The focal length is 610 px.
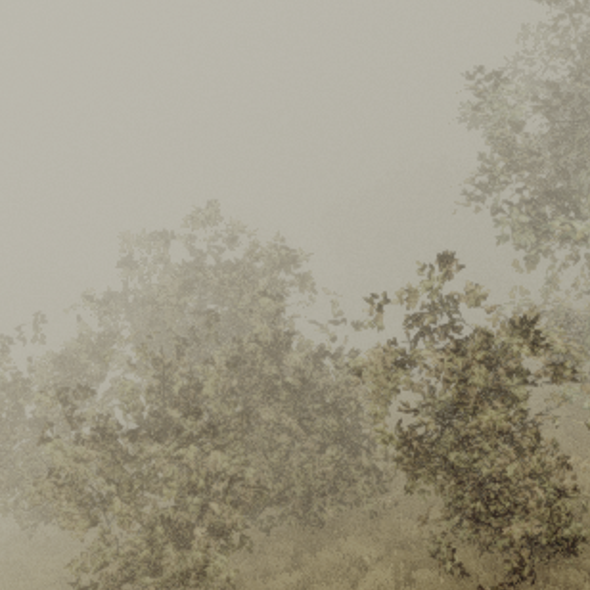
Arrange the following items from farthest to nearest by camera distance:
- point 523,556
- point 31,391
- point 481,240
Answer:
point 481,240, point 31,391, point 523,556

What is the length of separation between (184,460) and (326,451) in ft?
9.49

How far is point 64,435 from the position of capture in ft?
46.5

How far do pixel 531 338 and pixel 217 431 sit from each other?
4853 mm

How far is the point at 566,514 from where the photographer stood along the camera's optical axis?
25.8 ft

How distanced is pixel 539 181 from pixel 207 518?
912 cm

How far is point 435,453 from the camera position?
784cm

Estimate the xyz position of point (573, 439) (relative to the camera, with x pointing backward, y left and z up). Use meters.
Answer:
(-13.62, -5.92, -3.10)

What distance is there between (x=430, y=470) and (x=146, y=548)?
13.7 feet

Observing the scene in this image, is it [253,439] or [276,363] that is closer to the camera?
[253,439]

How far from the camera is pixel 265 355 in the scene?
36.8 feet

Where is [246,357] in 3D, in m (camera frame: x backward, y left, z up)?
(-11.55, 0.96, -1.17)

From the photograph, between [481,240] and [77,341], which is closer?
[77,341]

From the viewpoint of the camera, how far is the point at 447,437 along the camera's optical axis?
7.46 metres

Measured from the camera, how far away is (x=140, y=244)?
17255 mm

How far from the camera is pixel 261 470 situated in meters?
10.7

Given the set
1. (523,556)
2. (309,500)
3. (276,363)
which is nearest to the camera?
(523,556)

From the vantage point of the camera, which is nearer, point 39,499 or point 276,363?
point 39,499

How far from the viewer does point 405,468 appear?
7313mm
